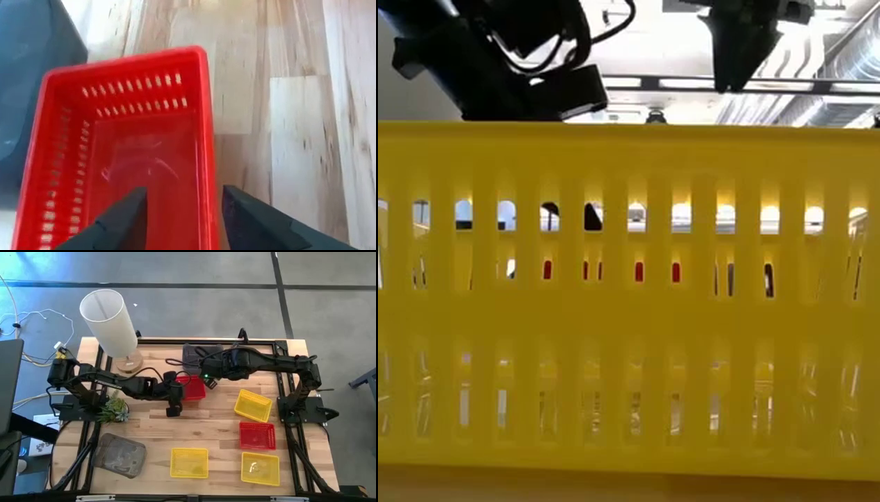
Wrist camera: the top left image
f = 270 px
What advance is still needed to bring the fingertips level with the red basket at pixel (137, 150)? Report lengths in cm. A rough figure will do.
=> 11
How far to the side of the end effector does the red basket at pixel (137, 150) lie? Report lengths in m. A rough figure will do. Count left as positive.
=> 0.03
